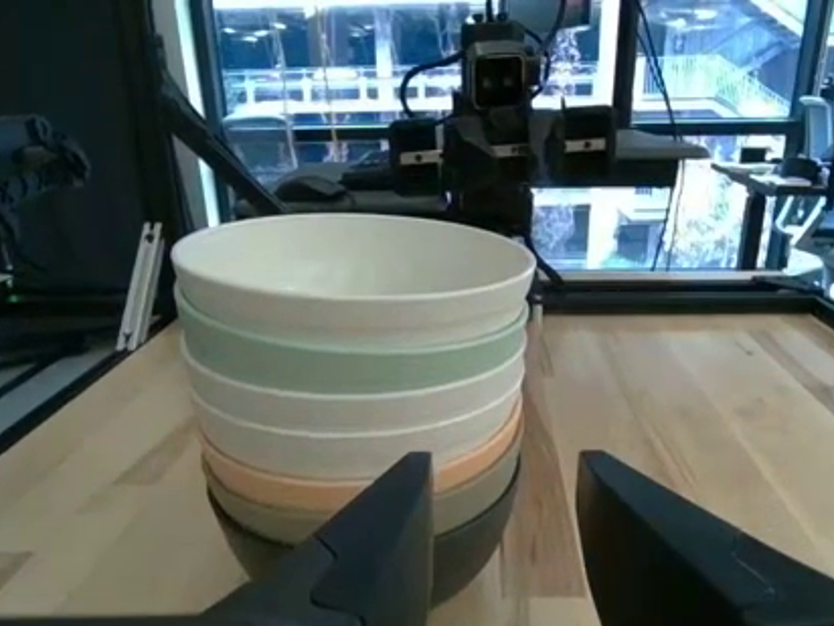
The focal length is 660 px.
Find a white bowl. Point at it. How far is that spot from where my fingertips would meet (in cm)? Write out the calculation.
Where the fingertips would meet: at (514, 478), depth ≈ 10.9 cm
White bowl: at (347, 280), depth ≈ 34.1 cm
Forward = object depth − fingertip depth = 34.1 − 10.9 = 23.2 cm
Right of the fingertips ≈ -6.4 cm
Down from the fingertips ≈ -6.2 cm
Distance = √(forward² + right² + down²) = √(23.2² + (-6.4)² + (-6.2)²) = 24.9 cm
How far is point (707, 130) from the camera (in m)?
3.48
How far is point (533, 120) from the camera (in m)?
0.52
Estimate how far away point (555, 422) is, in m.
0.52
